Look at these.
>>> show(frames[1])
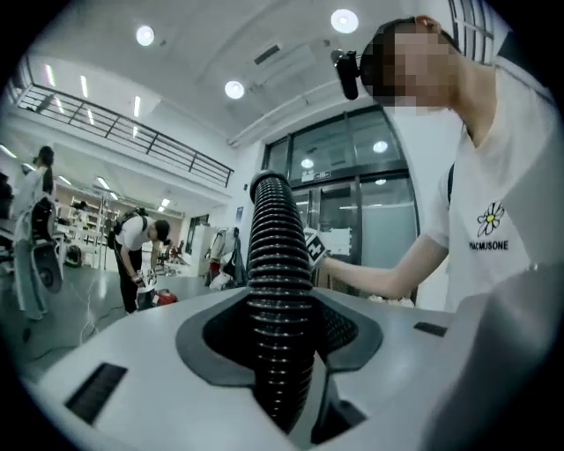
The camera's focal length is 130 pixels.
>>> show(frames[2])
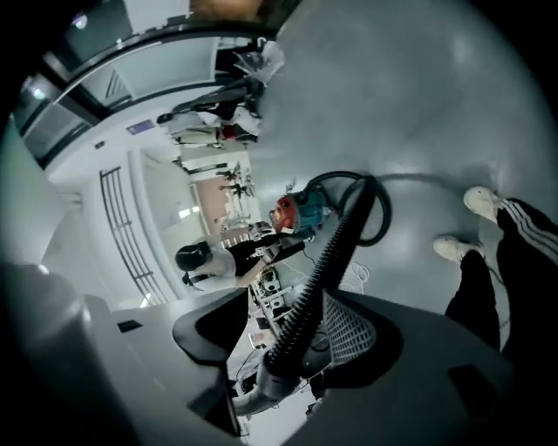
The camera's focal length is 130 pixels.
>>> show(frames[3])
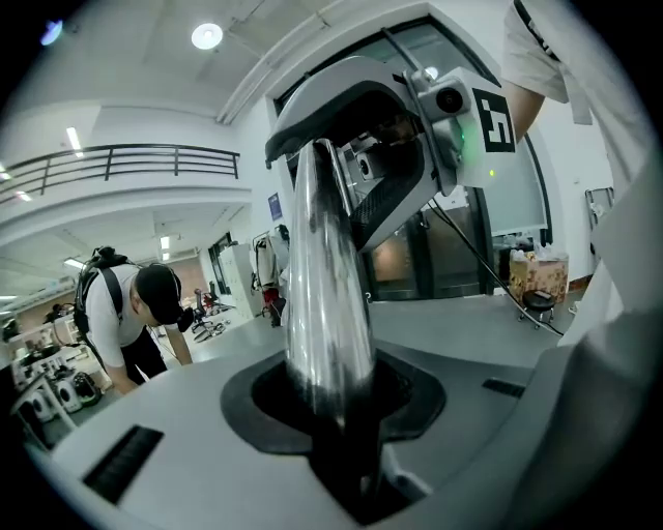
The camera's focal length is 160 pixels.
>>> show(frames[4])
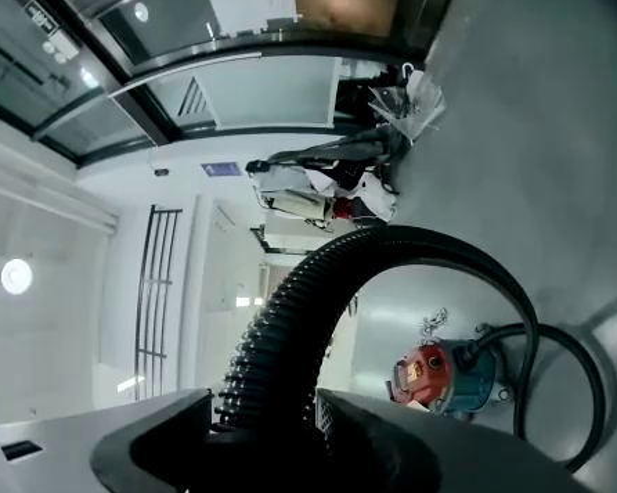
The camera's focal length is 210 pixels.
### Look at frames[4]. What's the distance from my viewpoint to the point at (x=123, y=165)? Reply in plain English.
About 2.19 meters.

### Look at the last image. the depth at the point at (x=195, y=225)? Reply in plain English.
3.10 meters.

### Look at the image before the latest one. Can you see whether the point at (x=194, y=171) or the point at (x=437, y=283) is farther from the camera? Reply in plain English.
I'd go with the point at (x=194, y=171).

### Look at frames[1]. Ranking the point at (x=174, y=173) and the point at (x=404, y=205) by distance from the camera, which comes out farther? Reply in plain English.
The point at (x=174, y=173) is deeper.

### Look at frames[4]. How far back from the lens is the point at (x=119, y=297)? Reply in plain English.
About 2.89 meters.

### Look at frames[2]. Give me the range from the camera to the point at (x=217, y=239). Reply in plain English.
Depth: 1.16 meters.

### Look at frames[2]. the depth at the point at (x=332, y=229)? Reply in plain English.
I'd estimate 1.16 meters.

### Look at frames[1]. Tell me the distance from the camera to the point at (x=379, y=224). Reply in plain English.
It's about 1.93 meters away.

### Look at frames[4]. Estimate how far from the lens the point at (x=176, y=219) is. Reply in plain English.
The camera is 3.31 meters from the point at (x=176, y=219).

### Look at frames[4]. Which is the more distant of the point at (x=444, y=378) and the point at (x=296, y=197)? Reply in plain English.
Farther: the point at (x=296, y=197)

